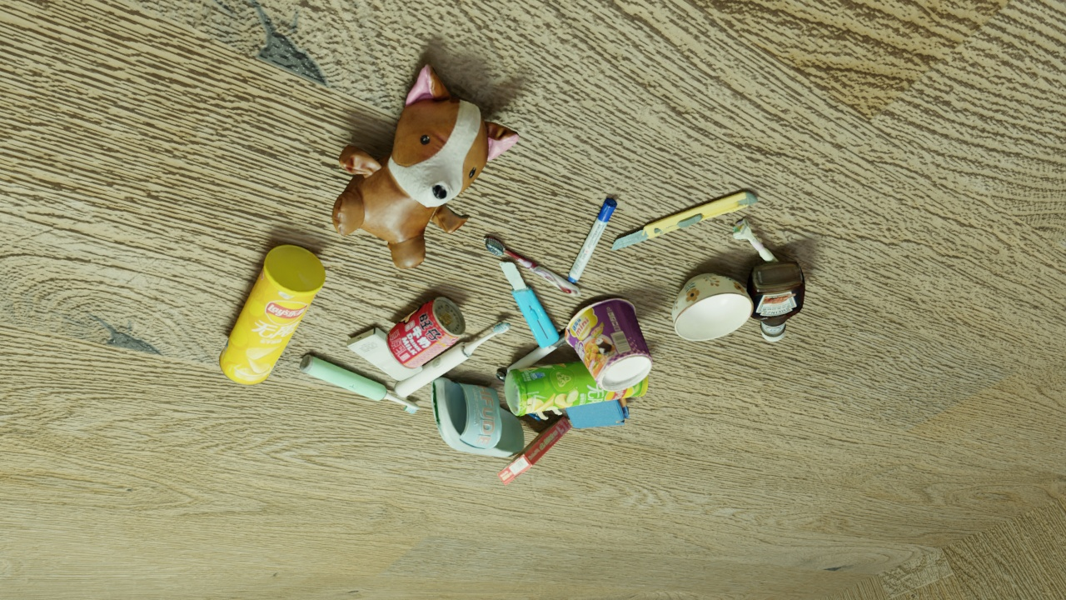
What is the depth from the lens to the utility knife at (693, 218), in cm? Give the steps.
Opposite edges: (613, 241), (754, 195)
Real size across the line of sight ≈ 19.0 cm
Apparent size = √((754 - 613)² + (241 - 195)²) = 148 px
Focal length ≈ 760 px
Depth = focal length · real size / apparent size = 760 · 19.0 / 148 = 97.6 cm
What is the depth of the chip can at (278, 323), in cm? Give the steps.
Opposite edges: (304, 248), (237, 382)
Real size across the line of sight ≈ 18.7 cm
Apparent size = √((304 - 237)² + (382 - 248)²) = 150 px
Depth = focal length · real size / apparent size = 760 · 18.7 / 150 = 94.7 cm
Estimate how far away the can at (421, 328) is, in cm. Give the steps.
Opposite edges: (393, 356), (459, 308)
Real size across the line of sight ≈ 10.9 cm
Apparent size = √((459 - 393)² + (356 - 308)²) = 82 px
Depth = focal length · real size / apparent size = 760 · 10.9 / 82 = 101.0 cm
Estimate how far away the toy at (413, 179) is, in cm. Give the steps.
Opposite edges: (448, 90), (340, 234)
Real size across the line of sight ≈ 18.2 cm
Apparent size = √((448 - 340)² + (234 - 90)²) = 180 px
Depth = focal length · real size / apparent size = 760 · 18.2 / 180 = 76.8 cm
